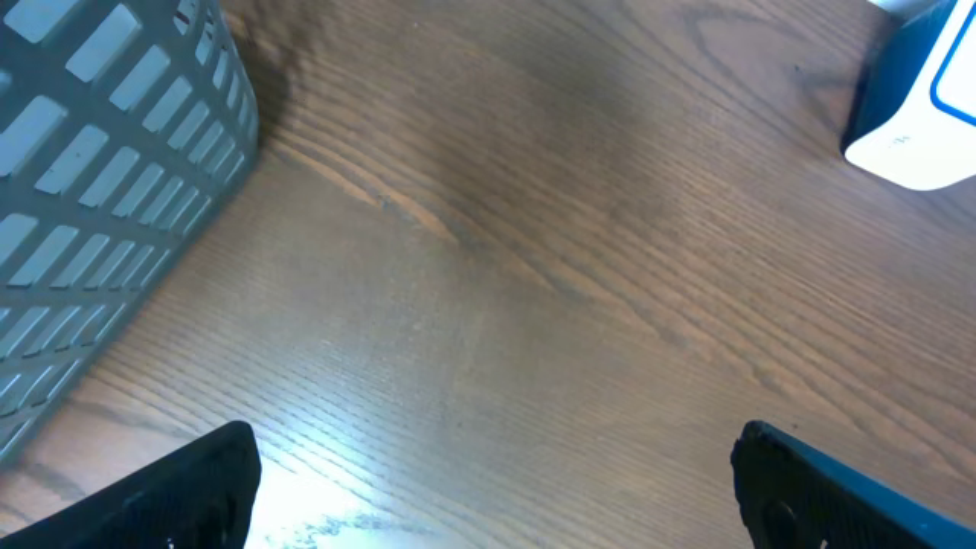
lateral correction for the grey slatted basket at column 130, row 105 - Left
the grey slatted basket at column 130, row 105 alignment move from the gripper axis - Left 127 mm, up 50 mm
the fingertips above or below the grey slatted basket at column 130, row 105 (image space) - Below
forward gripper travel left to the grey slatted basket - 111 mm
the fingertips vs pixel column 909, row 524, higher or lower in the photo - Higher
